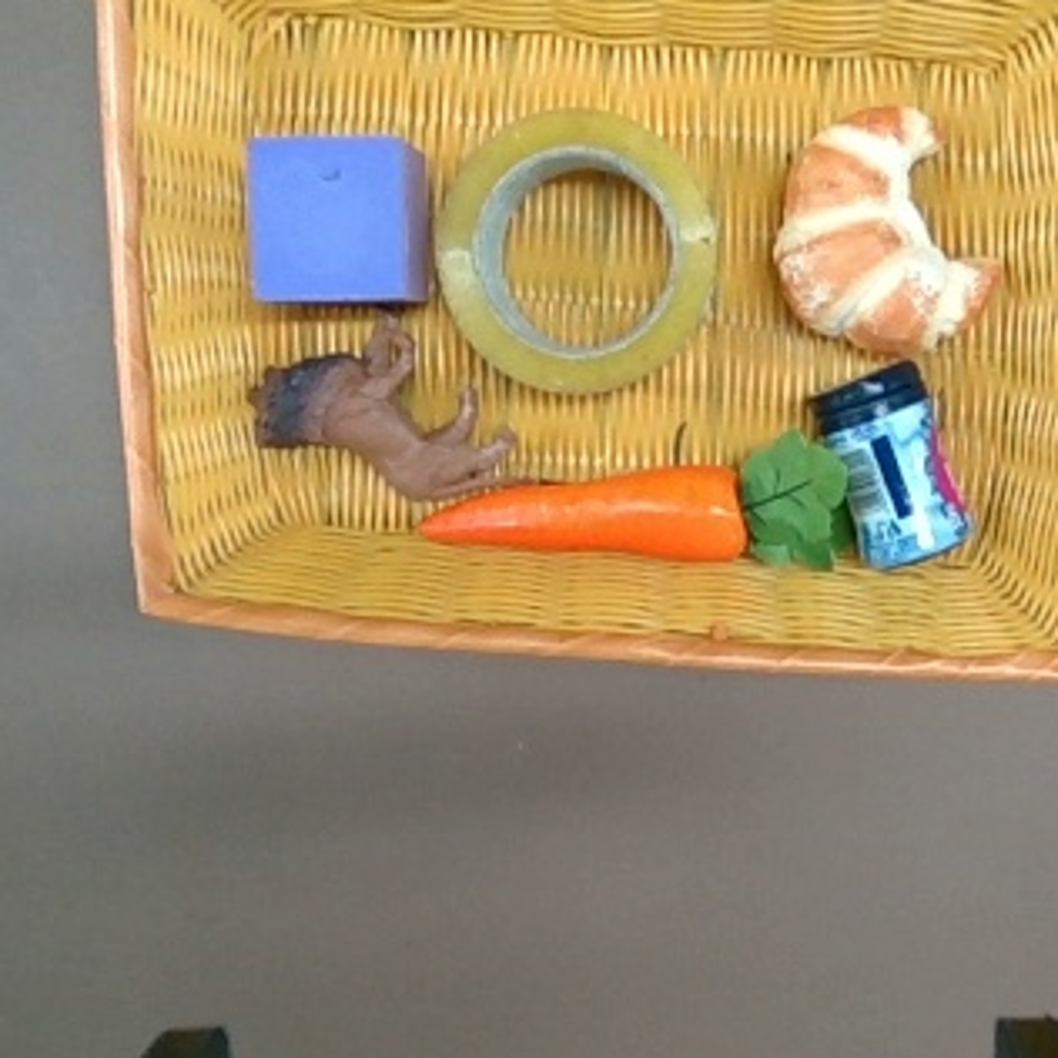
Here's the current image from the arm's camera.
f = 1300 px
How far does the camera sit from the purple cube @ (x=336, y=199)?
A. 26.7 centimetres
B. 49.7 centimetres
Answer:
B
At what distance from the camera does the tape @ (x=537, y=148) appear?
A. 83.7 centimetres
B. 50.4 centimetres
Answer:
B
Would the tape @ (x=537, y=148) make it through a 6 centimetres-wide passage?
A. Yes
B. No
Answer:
B
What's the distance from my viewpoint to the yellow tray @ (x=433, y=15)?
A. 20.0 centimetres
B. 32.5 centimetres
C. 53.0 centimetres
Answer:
C
